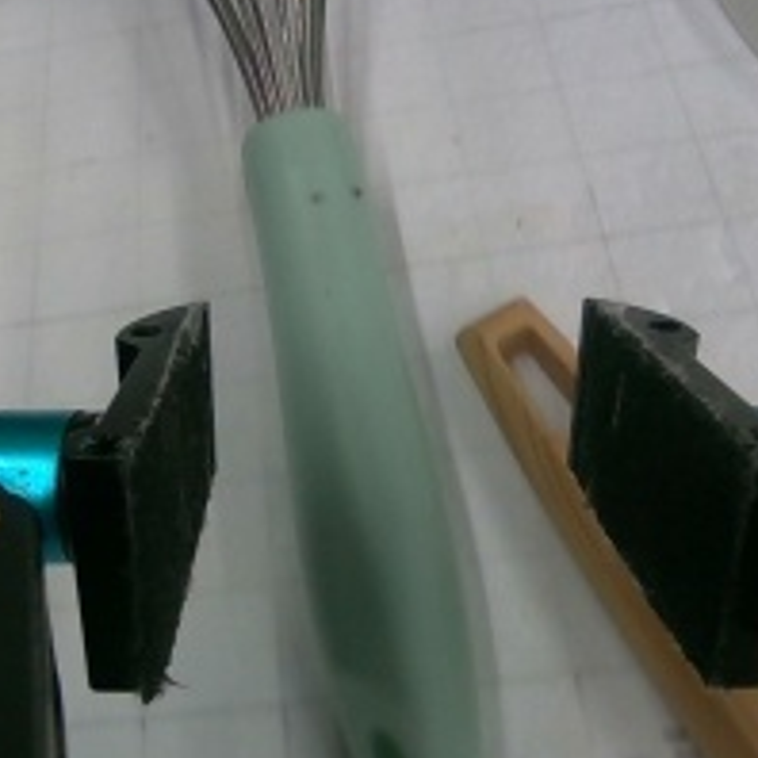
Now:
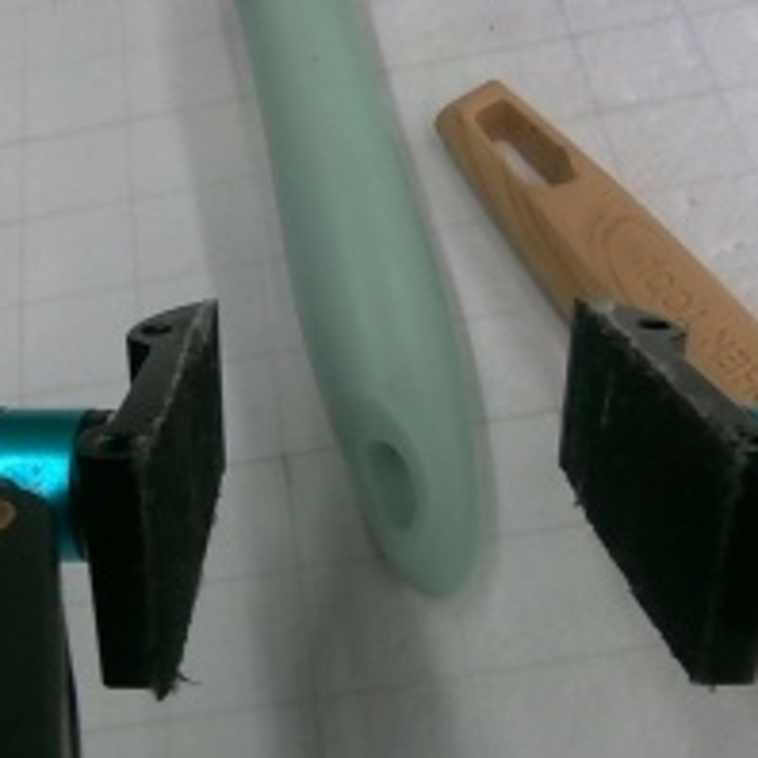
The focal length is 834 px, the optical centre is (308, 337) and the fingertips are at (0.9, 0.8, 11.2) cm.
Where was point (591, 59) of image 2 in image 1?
[623, 265]
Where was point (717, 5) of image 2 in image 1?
out of view
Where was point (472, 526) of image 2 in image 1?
out of view
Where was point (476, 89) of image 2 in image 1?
[500, 309]
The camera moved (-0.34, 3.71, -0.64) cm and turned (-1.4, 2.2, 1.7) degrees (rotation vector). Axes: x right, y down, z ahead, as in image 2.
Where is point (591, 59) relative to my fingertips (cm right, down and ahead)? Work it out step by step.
In image 1: (623, 265)
Lens distortion: small
Corrected for the turn = (623, 265) rotated by (1.4, -2.2, -1.7) degrees = (585, 237)
Parallax in y = 237 - 59 = 178 px
Pixels from centre = 237 - 337 = -100 px
Depth = (focal length * move down - pixels from centre * move ahead) / parallax = (834 * 3.71 - (-100) * (-0.64)) / 178 = (3094.14 - 64) / 178 = 3030.14 / 178 = 17.0 cm
Right of the camera = (x - centre x) * depth / focal length = (591 - 308) * 17.0 / 834 = 5.8 cm
Down from the camera = (y - centre y) * depth / focal length = (59 - 337) * 17.0 / 834 = -5.7 cm
Offset = (right, down, depth) - fingertips = (5.8, -5.7, 17.0) - (0.9, 0.8, 11.2) = (4.9, -6.5, 5.8) cm
Between the fingers? no
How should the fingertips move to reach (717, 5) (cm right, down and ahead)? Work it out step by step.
In image 1: out of view, so can't triangulate
Estimated depth: about 17.1 cm
Right of the camera = (x - centre x) * depth / focal length = (717 - 308) * 17.1 / 834 = 8.4 cm
Down from the camera = (y - centre y) * depth / focal length = (5 - 337) * 17.1 / 834 = -6.8 cm
Offset = (right, down, depth) - fingertips = (8.4, -6.8, 17.1) - (0.9, 0.8, 11.2) = (7.5, -7.6, 5.9) cm
Between the fingers? no
